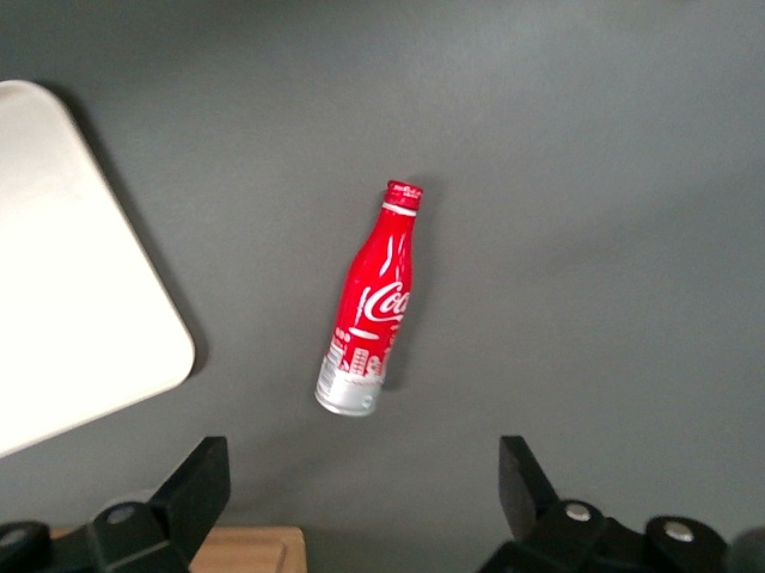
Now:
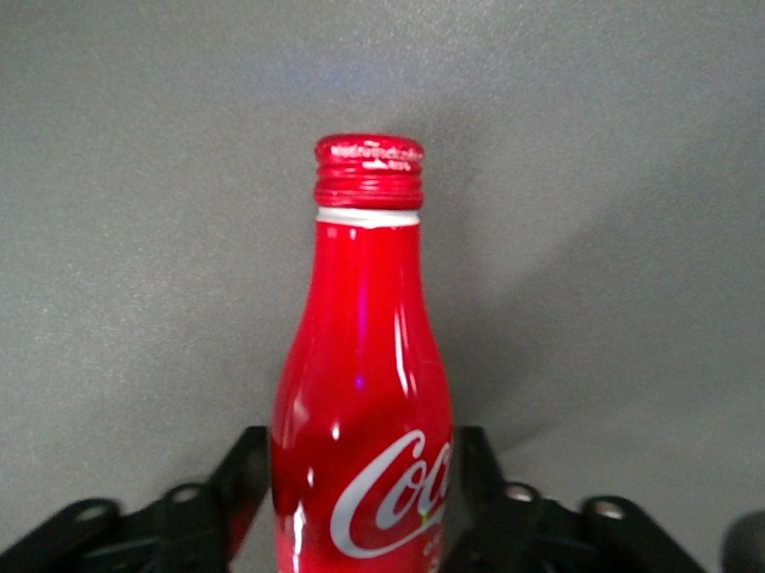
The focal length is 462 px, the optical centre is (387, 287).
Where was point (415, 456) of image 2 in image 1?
[397, 290]
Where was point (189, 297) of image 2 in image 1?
[317, 225]
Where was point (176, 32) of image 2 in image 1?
[340, 124]
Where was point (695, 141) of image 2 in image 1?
[524, 208]
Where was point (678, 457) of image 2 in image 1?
[497, 333]
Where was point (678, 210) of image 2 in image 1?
[513, 233]
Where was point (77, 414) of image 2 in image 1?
[256, 264]
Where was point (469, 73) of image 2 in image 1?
[445, 164]
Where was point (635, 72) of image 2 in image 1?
[506, 178]
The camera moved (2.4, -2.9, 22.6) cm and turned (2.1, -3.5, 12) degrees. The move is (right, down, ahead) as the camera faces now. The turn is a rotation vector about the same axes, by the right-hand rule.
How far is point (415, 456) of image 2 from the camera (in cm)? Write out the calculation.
Match in image 1: (397, 290)
Lens distortion: small
Corrected for the turn = (397, 290) rotated by (-2.1, 3.5, -12) degrees = (427, 302)
Shift in y = 302 - 456 = -154 px
Pixels from centre = 302 - 287 = 15 px
Depth = (focal length × move down - pixels from centre × move ahead) / shift = (462 × (-2.9) - 15 × 22.6) / (-154) = (-1339.8 - 339) / (-154) = -1678.8 / (-154) = 10.9 cm
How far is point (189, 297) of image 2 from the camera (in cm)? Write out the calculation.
Match in image 1: (317, 225)
Lens distortion: small
Corrected for the turn = (317, 225) rotated by (-2.1, 3.5, -12) degrees = (336, 255)
Shift in x = 336 - 189 = 147 px
Pixels from centre = 336 - 387 = -51 px
Depth = (focal length × move right - pixels from centre × move ahead) / shift = (462 × 2.4 - (-51) × 22.6) / 147 = (1108.8 - (-1152.6)) / 147 = 2261.4 / 147 = 15.4 cm
